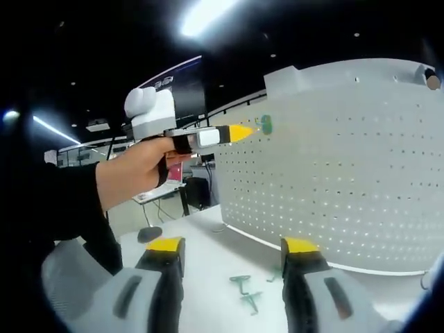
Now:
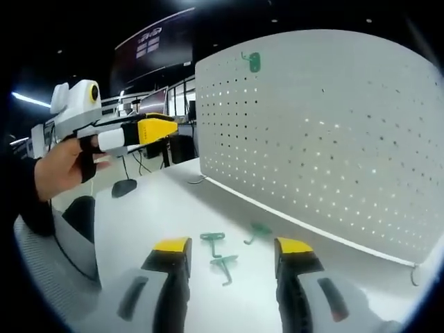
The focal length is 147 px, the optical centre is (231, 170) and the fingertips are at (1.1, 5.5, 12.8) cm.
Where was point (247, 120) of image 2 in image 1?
[263, 167]
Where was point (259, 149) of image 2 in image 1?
[275, 192]
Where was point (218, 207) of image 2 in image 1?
[242, 251]
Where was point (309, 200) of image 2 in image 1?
[323, 231]
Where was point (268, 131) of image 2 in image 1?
[282, 176]
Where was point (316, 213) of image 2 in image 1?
[329, 240]
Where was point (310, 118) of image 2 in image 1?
[319, 163]
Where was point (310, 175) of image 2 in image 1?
[322, 210]
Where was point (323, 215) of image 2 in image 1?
[335, 241]
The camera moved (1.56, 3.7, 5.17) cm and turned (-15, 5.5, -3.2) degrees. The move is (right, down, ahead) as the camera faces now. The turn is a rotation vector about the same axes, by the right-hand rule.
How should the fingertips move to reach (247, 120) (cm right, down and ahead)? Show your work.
Same point in image 1: (263, 167)
Lens distortion: too large to triangulate
Depth ≈ 28.9 cm
Right of the camera ≈ 3.3 cm
Down from the camera ≈ -10.2 cm
Offset = (right, down, depth) − fingertips = (3.3, -10.2, 28.9) − (1.1, 5.5, 12.8) = (2.2, -15.7, 16.1) cm
Would the fingertips close on that exact spot? no
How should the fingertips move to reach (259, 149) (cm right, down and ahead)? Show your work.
Same point in image 1: (275, 192)
Lens distortion: too large to triangulate
Depth ≈ 29.1 cm
Right of the camera ≈ 5.8 cm
Down from the camera ≈ -4.2 cm
Offset = (right, down, depth) − fingertips = (5.8, -4.2, 29.1) − (1.1, 5.5, 12.8) = (4.7, -9.7, 16.3) cm
Would the fingertips close on that exact spot? no
